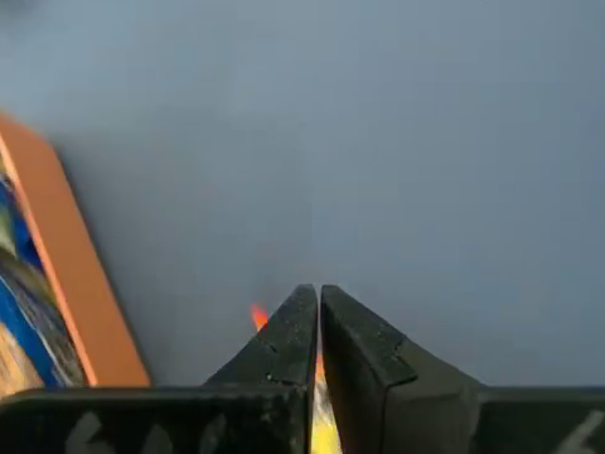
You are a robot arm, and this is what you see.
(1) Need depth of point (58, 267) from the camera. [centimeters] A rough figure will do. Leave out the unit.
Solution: 16
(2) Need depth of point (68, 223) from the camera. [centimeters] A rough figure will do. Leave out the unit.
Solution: 18
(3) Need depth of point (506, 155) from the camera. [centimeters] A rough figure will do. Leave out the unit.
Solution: 18
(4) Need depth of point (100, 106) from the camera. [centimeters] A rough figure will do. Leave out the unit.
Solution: 20
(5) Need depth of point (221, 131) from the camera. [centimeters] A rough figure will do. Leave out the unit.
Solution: 19
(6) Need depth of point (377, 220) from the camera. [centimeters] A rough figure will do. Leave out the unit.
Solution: 18
